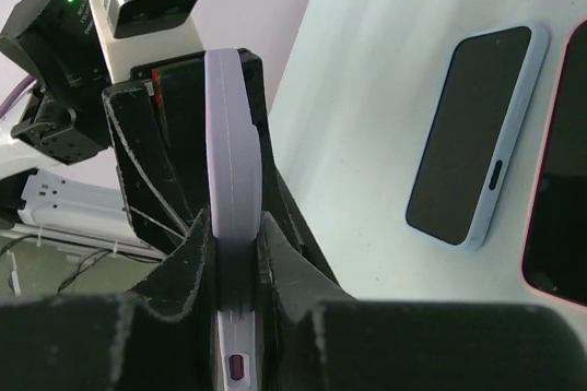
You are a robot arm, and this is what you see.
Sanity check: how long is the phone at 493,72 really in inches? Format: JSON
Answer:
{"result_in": 5.7}
